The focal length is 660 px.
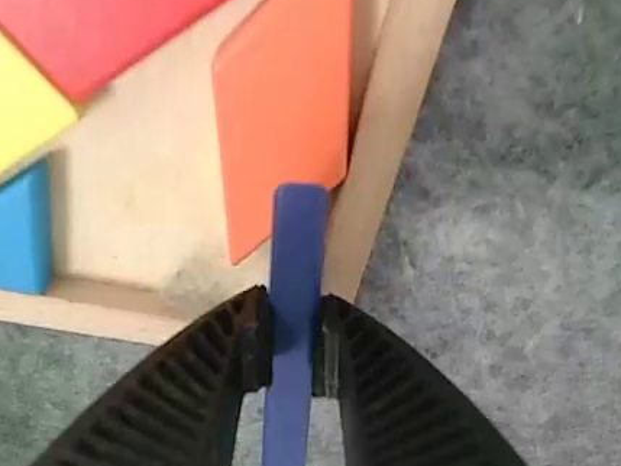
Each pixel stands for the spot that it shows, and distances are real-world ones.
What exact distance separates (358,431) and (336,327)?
0.03 meters

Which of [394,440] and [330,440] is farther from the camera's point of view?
[330,440]

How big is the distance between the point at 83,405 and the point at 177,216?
8.2cm

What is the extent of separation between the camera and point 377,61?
0.412ft

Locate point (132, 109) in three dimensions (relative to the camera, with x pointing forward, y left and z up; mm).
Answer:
(138, 38, 26)

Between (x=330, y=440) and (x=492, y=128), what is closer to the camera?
(x=492, y=128)

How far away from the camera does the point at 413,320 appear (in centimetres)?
17.9

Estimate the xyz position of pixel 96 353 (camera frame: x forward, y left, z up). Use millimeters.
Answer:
(189, 61, -34)

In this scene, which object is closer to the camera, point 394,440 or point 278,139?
point 394,440

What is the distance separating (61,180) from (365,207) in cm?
6.9

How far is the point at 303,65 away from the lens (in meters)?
0.12

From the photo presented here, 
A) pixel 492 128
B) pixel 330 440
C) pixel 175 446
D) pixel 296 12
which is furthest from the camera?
pixel 330 440

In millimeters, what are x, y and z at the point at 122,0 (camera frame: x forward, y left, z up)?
(116, 33, 41)

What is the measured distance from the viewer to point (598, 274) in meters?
0.17

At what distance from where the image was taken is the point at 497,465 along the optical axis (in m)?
0.09

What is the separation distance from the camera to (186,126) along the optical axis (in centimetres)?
14.1

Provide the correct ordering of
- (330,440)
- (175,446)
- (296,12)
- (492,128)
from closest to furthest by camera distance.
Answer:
(175,446) < (296,12) < (492,128) < (330,440)

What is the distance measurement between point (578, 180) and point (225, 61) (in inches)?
3.36

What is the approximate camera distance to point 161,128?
0.461ft

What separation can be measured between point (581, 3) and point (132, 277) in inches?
4.68

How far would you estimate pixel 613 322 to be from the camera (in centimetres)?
17.8

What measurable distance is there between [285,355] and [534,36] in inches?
3.23

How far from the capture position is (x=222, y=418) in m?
0.10
